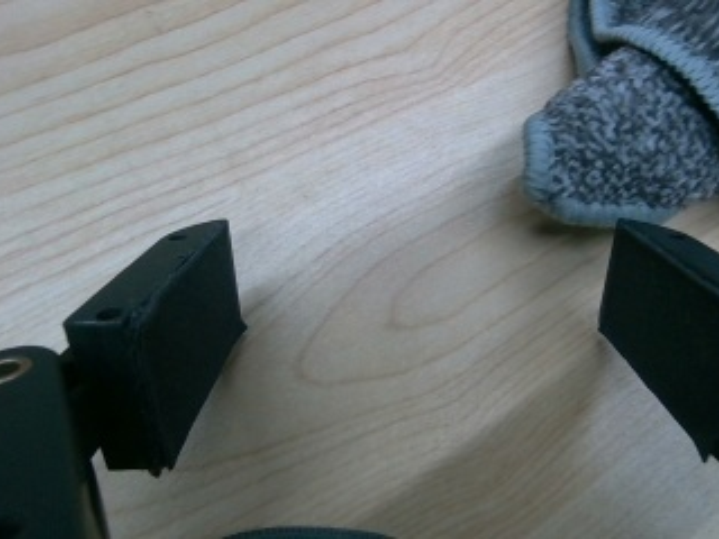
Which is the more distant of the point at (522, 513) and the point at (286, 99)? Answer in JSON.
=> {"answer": "point at (286, 99)"}
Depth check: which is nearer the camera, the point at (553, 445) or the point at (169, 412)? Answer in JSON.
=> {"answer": "point at (169, 412)"}
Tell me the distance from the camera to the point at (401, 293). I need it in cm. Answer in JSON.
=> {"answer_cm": 10.6}
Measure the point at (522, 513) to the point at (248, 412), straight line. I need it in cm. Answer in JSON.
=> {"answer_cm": 5.6}
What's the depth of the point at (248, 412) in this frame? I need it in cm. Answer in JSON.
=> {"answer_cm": 9.7}
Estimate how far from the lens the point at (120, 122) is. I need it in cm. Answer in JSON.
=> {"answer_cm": 12.3}
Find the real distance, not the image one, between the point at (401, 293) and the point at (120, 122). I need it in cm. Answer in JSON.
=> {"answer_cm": 8.1}
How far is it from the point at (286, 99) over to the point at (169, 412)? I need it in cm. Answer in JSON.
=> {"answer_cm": 8.4}
